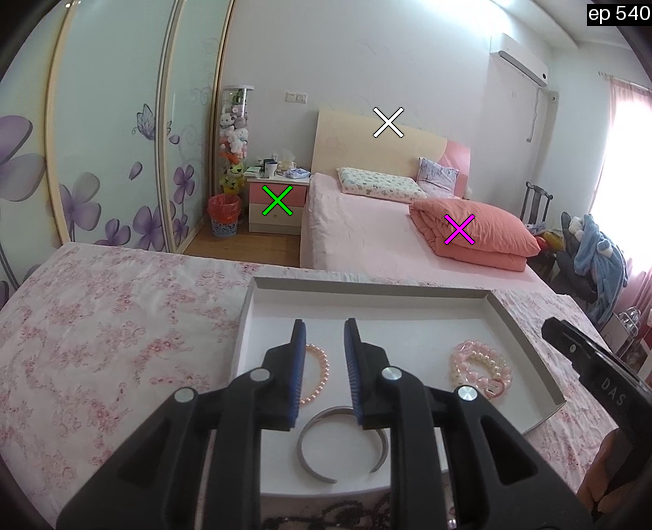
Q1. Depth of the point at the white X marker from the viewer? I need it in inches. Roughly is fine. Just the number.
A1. 72

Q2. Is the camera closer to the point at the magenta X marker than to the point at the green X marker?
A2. Yes.

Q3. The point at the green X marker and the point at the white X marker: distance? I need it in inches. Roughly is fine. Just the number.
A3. 45

